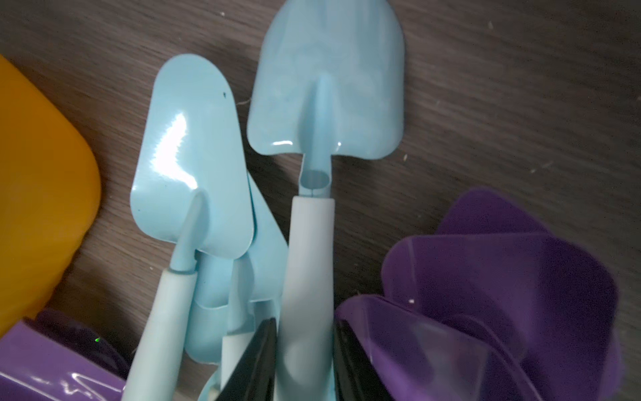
Which one is farther, camera-wise: pixel x=218, y=276 or pixel x=332, y=340?
=> pixel x=218, y=276
I want to know how far pixel x=304, y=179 is from the camera. Use cm.
=> 9 centimetres
Pixel x=304, y=179 and pixel x=332, y=340: distance? Use cm.
=> 5 centimetres
What's the depth to pixel x=573, y=18? Use cm.
=> 9 centimetres
At what distance from the camera does pixel x=169, y=87 appear? Use cm.
=> 10 centimetres
Under 16 centimetres from the camera, pixel x=236, y=277?
=> yes
How far does pixel x=217, y=49 lie from the point of view of this shot? Use cm.
=> 12 centimetres
